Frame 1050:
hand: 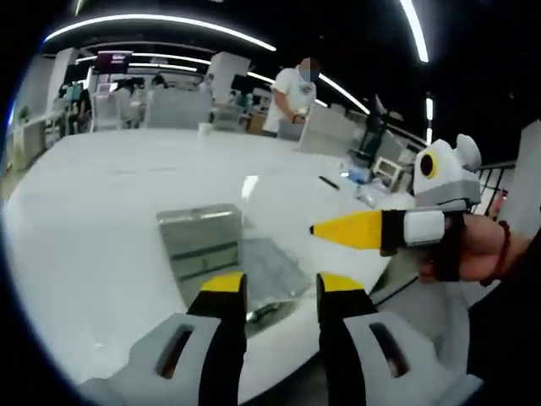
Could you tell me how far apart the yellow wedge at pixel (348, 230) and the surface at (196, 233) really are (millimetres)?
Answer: 243mm
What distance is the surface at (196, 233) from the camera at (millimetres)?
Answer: 272mm
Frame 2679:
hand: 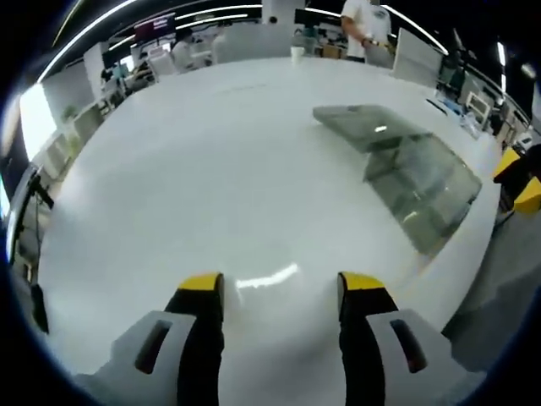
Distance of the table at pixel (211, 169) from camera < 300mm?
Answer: Yep
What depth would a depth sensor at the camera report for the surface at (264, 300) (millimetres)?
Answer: 118mm
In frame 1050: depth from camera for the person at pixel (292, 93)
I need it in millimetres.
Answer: 1407mm
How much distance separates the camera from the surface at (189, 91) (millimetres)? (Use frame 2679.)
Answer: 441mm
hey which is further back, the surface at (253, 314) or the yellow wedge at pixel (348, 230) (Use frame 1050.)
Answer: The surface at (253, 314)
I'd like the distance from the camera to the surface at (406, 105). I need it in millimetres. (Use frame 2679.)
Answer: 387mm
